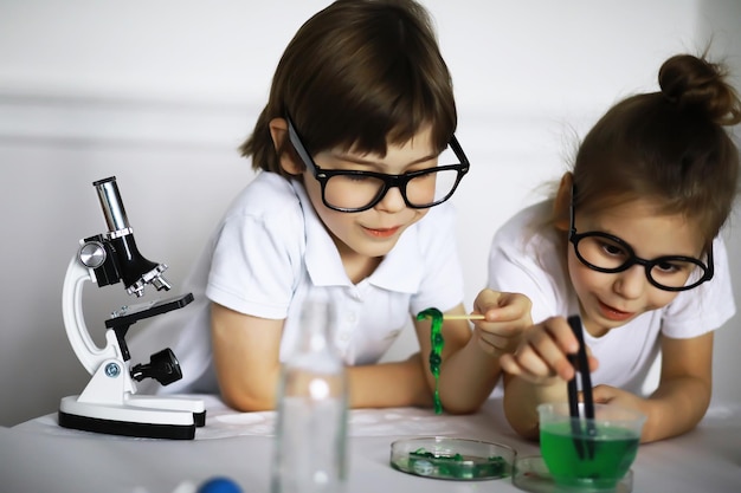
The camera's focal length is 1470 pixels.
Q1. How long is the white microscope base, measured along its longest visible side? No need to be exact. Say it as you would aloud.
A1. Eleven centimetres.

Q2. distance camera the white t-shirt at (300, 267)
No need to be exact. Say it as you would aloud.
A2. One hundred thirty-seven centimetres.

Q3. I'd like the real length of the microscope, please. No need to be exact. Say it as you would aloud.
A3. Twenty-two centimetres.

Q4. Is the girl's glasses at (379, 183) or the petri dish at (452, 458) the larger object?
A4. The girl's glasses.

Q5. Is the microscope more than 22 centimetres wide, edge to edge?
A5. No.

